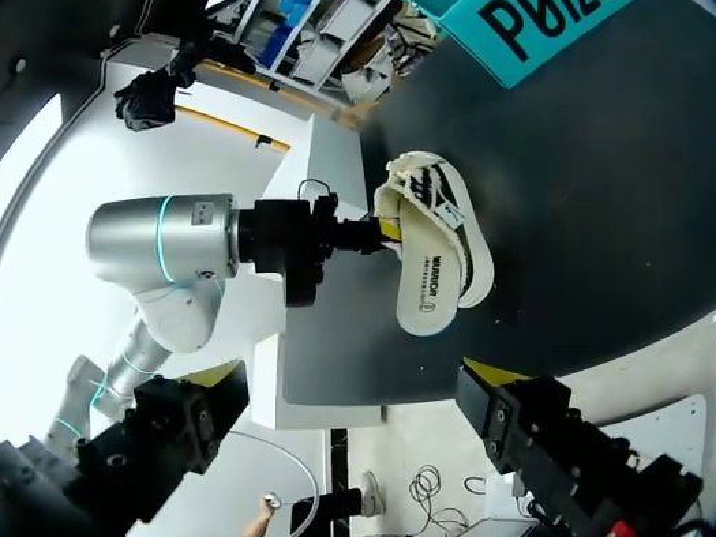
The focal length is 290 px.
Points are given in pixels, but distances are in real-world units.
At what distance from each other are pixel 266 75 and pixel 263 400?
2.35 m

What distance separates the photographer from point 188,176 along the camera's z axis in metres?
1.56

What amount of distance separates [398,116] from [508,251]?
16.83 inches

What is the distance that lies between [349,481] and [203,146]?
240.8 cm

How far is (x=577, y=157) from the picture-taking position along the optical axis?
229 millimetres

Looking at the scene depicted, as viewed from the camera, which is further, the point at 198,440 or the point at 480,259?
the point at 480,259

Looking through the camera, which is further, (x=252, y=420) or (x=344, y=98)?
(x=344, y=98)

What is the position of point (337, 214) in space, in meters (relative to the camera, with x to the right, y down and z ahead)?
(-0.041, -0.109, 0.574)

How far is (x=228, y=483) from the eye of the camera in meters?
1.14

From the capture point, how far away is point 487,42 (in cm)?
26.0

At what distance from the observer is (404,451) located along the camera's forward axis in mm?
1192

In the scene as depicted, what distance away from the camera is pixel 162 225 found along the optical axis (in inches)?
9.51

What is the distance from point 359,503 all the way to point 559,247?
151.1 cm

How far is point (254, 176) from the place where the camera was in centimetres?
182.9

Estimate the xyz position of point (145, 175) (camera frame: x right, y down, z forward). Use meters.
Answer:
(-1.345, -0.588, 1.386)

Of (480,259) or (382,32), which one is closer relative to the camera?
(480,259)

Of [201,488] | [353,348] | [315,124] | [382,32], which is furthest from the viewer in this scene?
[382,32]

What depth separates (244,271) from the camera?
1.63 metres

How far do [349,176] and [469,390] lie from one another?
1.857 ft

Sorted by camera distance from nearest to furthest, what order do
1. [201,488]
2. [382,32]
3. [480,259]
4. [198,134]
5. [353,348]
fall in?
[480,259] < [353,348] < [201,488] < [198,134] < [382,32]

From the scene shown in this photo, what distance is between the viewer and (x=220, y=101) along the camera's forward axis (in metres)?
1.74

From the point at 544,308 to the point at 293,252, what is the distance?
261 millimetres

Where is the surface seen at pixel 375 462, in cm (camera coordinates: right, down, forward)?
(9.9, 106.7, 131.9)
